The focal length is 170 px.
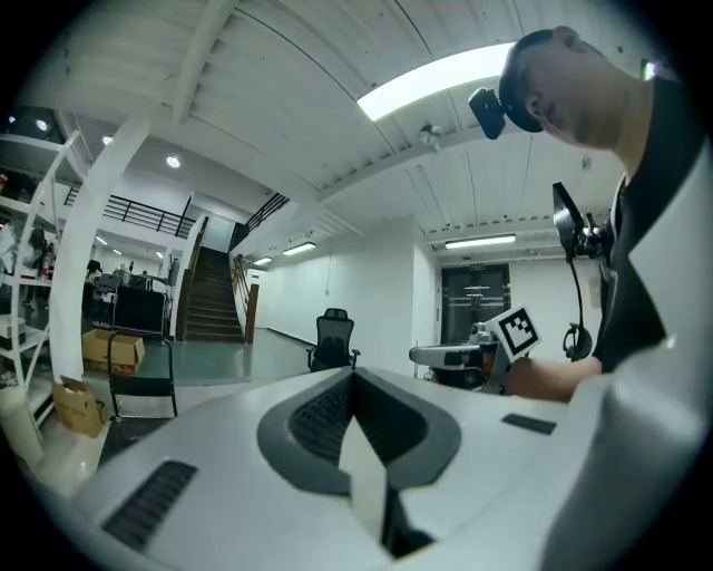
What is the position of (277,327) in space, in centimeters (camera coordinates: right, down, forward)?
(-230.6, 121.2, 476.4)

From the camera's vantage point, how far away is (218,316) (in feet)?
10.567

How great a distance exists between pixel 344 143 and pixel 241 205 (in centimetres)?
665.4

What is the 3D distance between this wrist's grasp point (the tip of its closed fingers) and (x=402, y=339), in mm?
2566

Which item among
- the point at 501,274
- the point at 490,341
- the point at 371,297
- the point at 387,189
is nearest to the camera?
the point at 490,341

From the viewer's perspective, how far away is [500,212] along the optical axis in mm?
2098

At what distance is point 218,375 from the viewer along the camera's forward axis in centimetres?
149.0

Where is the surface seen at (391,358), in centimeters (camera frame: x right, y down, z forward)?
(58.4, 112.4, 250.3)

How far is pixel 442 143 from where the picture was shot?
1180 millimetres

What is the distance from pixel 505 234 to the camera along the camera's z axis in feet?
6.904

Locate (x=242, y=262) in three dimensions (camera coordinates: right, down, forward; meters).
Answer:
(-3.587, -0.789, 4.798)

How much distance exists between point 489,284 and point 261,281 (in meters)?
6.971

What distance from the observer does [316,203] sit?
2.242 meters

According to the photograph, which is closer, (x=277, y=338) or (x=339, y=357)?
(x=339, y=357)

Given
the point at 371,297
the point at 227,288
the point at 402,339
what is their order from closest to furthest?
1. the point at 402,339
2. the point at 371,297
3. the point at 227,288

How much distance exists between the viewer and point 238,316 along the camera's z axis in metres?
3.590

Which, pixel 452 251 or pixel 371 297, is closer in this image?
pixel 371 297

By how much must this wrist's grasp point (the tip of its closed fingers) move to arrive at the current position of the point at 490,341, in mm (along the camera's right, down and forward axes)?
(190, 26, 90)

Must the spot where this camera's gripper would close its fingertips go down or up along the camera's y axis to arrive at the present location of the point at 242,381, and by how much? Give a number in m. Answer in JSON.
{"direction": "down", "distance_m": 0.975}

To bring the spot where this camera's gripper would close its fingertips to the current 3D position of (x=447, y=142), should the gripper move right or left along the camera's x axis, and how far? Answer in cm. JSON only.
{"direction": "right", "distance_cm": 85.0}

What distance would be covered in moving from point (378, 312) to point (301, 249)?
2.197 metres

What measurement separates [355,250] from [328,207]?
1144mm

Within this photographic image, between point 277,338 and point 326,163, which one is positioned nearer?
point 326,163

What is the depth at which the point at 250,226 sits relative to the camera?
5066 millimetres

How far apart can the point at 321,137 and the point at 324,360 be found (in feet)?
8.397

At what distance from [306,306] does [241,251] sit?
9.999 feet

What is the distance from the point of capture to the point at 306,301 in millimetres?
4071
